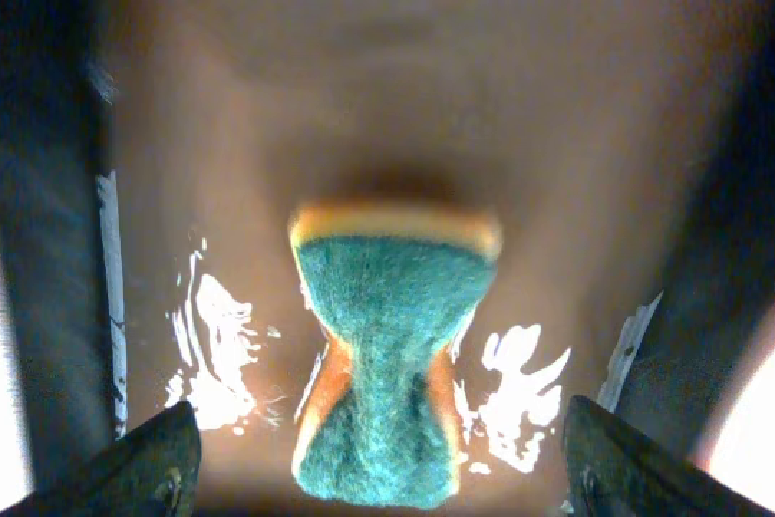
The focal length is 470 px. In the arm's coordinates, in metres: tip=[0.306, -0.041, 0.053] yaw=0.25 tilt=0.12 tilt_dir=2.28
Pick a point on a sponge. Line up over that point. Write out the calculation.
Sponge: pixel (393, 259)
Where the gripper would land: (387, 343)
Gap right in the picture: about 0.001 m
Gap up in the picture: about 0.024 m
Picture right, in the arm's axes = (cos(yaw), sin(yaw)) = (cos(0.25), sin(0.25)) = (0.969, 0.247)
Picture up, in the arm's axes = (-sin(yaw), cos(yaw)) = (-0.247, 0.969)
Move = gap right * picture right + gap up * picture up = 0.001 * (0.969, 0.247) + 0.024 * (-0.247, 0.969) = (-0.005, 0.024) m
Goal = tip + move = (0.306, -0.041) + (-0.005, 0.024) = (0.301, -0.017) m
Distance to move = sqrt((-0.005)^2 + 0.024^2) = 0.025 m
Lined up before the move (within 0.02 m)? 0.025 >= 0.02, so no
